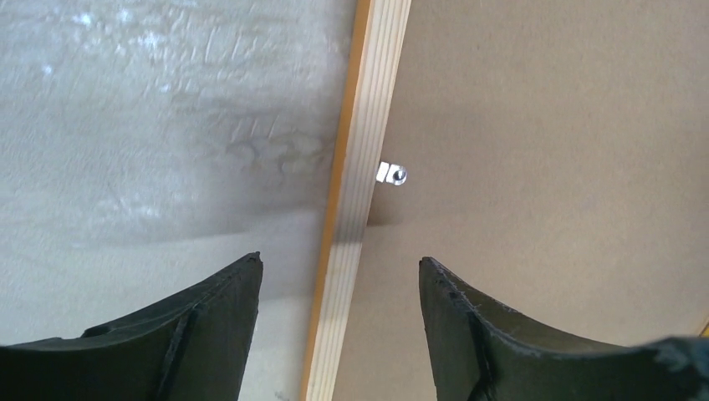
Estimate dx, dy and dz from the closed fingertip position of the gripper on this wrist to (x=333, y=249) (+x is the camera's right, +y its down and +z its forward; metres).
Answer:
(-0.005, -0.003, 0.019)

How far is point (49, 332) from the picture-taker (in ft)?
0.525

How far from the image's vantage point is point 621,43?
0.163 m

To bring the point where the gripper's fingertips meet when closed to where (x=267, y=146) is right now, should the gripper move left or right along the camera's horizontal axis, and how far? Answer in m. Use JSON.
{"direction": "left", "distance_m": 0.031}

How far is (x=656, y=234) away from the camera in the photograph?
0.741ft

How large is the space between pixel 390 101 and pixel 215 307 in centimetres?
9.9

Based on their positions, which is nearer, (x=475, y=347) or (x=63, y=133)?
(x=475, y=347)

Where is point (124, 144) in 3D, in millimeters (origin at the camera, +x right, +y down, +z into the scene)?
(-90, -22, 136)

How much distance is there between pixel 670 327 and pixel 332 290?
0.923ft

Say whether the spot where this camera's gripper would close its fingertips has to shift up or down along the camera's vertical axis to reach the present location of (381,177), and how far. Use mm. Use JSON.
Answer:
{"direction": "up", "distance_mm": 36}

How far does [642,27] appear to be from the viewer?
0.532ft

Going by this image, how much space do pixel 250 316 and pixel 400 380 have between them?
0.138 meters

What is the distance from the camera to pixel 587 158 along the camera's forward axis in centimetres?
18.5

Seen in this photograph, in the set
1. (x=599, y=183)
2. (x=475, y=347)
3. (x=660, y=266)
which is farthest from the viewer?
(x=660, y=266)

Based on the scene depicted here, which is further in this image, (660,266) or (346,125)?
(660,266)

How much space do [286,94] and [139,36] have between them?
0.053m

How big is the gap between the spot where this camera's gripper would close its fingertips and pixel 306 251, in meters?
0.032

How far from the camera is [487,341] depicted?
7.3 cm

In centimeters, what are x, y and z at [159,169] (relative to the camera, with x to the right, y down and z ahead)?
(-8.0, -1.4, 14.2)

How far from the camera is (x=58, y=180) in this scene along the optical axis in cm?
13.5

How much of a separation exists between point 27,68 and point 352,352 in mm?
191

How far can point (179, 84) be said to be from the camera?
13.2cm

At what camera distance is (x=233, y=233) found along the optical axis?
0.531 ft

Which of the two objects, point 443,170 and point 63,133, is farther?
point 443,170

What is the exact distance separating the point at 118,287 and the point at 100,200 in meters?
0.043

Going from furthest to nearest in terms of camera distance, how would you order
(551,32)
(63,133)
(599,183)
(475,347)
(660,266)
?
(660,266), (599,183), (551,32), (63,133), (475,347)

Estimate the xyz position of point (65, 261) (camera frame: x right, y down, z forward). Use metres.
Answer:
(-0.123, 0.024, 0.148)
